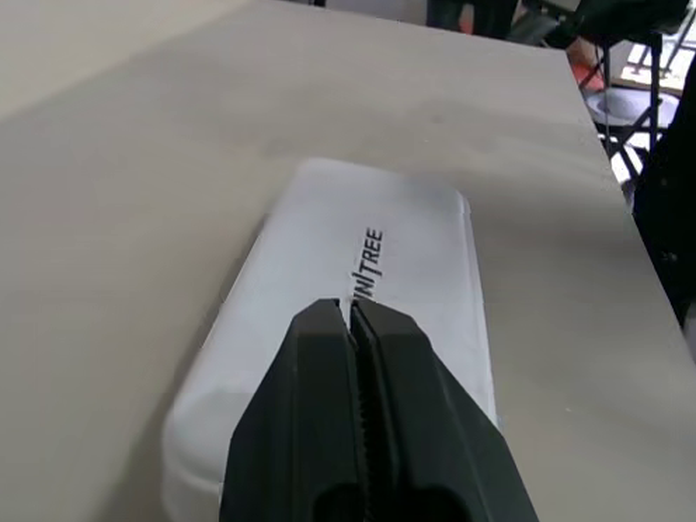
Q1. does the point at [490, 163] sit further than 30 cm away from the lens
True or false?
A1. True

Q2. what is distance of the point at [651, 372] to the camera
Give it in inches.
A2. 8.7 in

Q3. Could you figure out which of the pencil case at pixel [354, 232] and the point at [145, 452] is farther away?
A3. The pencil case at pixel [354, 232]

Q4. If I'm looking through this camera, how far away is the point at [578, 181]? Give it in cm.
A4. 36.4 cm

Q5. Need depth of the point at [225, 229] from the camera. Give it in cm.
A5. 24.5 cm

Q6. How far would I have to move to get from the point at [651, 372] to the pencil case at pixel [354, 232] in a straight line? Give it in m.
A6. 0.129 m

